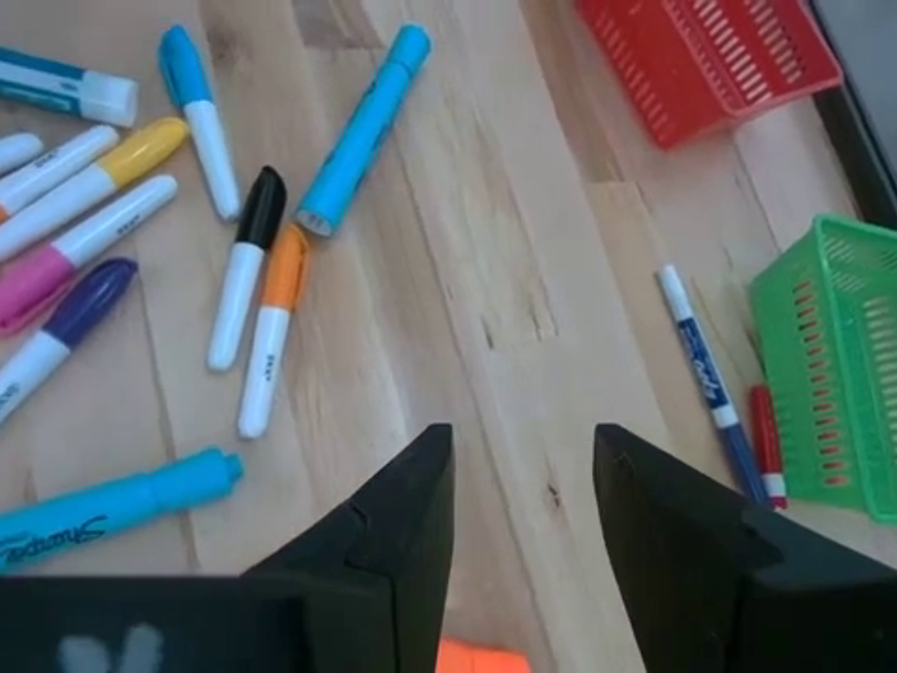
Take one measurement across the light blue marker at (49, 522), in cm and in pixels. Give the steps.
Actual span ~ 1.6 cm
Edges: (44, 504), (59, 552)
Span in the image = sqrt((59 - 44)**2 + (552 - 504)**2) = 50 px
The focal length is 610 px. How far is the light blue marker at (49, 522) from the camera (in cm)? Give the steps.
Distance = focal length * actual span / span in the image = 610 * 1.6 / 50 = 19.5 cm
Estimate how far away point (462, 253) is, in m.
0.290
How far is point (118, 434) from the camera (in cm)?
21.5
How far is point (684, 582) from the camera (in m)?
0.071
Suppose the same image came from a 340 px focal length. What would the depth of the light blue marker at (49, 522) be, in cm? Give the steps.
Distance = focal length * actual span / span in the image = 340 * 1.6 / 50 = 10.9 cm
